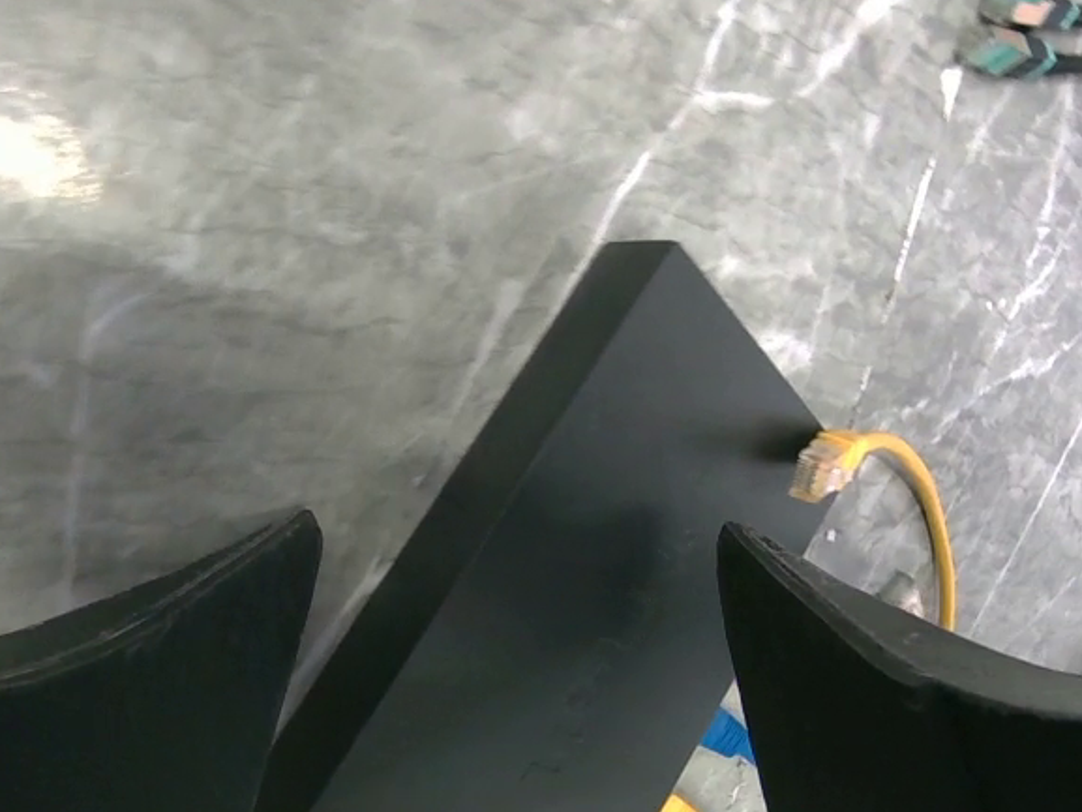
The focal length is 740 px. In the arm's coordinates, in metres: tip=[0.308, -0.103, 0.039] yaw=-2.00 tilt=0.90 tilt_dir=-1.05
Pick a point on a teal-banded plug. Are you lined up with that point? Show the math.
Teal-banded plug: pixel (992, 51)
Going straight down, the gripper lands at: (509, 534)
Offset right in the image ≈ 0.213 m
Offset up in the image ≈ 0.137 m
Image right, in the arm's axes = (cos(yaw), sin(yaw)) = (cos(-2.00), sin(-2.00)) = (-0.416, -0.909)
Image up, in the arm's axes = (-sin(yaw), cos(yaw)) = (0.909, -0.416)
Move = offset right × image right + offset up × image up = 0.213 × (-0.416, -0.909) + 0.137 × (0.909, -0.416) = (0.036, -0.251) m
New position = tip + move = (0.308, -0.103) + (0.036, -0.251) = (0.344, -0.354) m
Distance to move = √(0.036² + (-0.251)²) = 0.254 m
Lined up (within 0.02 m)? 0.254 ≥ 0.02, so no
